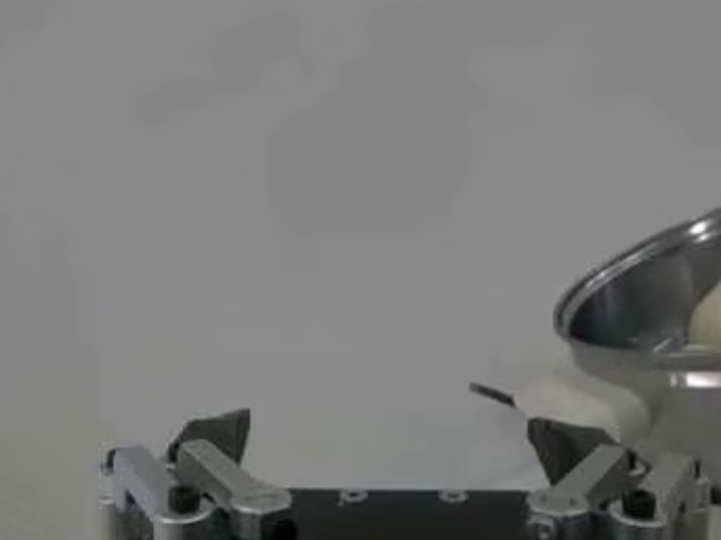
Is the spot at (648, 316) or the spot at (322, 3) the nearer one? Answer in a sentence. Depth-wise, of the spot at (648, 316) and the spot at (322, 3), the nearer is the spot at (648, 316).
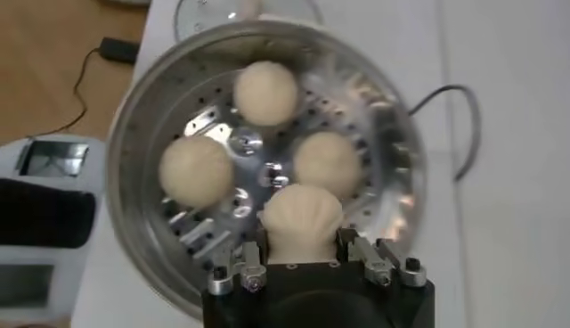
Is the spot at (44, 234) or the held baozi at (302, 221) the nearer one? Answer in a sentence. Depth-wise, of the spot at (44, 234) and the held baozi at (302, 221), the nearer is the held baozi at (302, 221).
